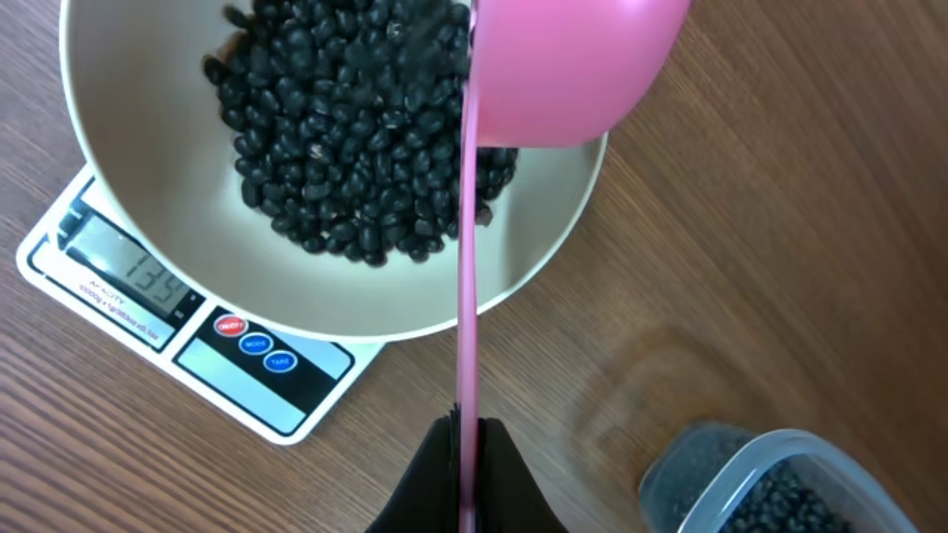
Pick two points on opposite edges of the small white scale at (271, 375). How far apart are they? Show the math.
Actual size ~ 15.2 cm
Opposite edges: (41, 219), (337, 399)
Apparent size = sqrt((337 - 41)**2 + (399 - 219)**2) = 346 px
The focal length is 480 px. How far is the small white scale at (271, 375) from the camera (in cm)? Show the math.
Distance = focal length * actual size / apparent size = 480 * 15.2 / 346 = 21.1 cm
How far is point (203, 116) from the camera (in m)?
0.19
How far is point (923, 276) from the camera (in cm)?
34.7
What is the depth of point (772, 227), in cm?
31.3
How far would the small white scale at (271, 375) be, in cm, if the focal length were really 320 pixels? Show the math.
Distance = focal length * actual size / apparent size = 320 * 15.2 / 346 = 14.1 cm
